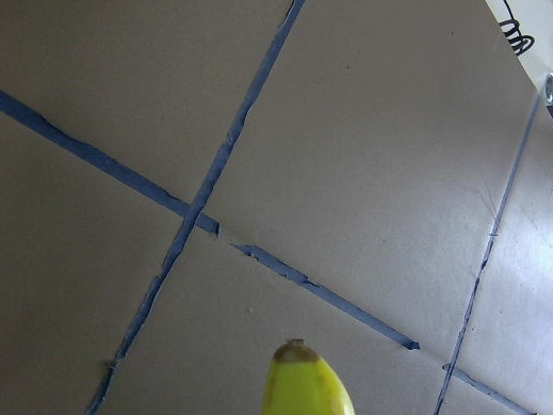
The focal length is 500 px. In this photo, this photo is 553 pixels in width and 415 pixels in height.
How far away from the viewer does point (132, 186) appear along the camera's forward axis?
321mm

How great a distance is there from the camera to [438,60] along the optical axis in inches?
20.55

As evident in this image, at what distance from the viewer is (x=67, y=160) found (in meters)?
0.296

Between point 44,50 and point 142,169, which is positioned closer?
point 44,50

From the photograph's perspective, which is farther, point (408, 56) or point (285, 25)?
point (408, 56)

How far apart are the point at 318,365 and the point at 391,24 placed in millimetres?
387

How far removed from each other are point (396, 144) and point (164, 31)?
0.255 meters

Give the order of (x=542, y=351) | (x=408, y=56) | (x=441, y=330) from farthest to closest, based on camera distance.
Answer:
(x=542, y=351)
(x=441, y=330)
(x=408, y=56)

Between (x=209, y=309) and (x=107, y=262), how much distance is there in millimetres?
85

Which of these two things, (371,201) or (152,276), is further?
(371,201)

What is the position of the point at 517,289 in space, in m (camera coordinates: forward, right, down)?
(0.673, 0.335, 0.114)

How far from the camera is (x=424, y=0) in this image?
50.1 centimetres

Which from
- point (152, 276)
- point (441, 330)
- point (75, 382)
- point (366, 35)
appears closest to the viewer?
point (75, 382)

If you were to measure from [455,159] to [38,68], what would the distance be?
433 millimetres

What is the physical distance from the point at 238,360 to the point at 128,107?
201 mm

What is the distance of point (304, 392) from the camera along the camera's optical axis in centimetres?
17.0

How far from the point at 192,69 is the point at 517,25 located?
0.573 metres

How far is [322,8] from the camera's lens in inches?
16.27

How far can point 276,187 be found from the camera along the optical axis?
39.4 centimetres

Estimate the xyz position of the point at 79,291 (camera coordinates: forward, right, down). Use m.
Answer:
(0.304, -0.118, 0.051)

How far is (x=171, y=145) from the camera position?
33.5 cm

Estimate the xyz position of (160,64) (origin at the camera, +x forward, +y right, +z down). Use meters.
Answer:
(0.327, -0.075, -0.093)

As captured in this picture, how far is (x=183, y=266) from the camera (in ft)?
1.138
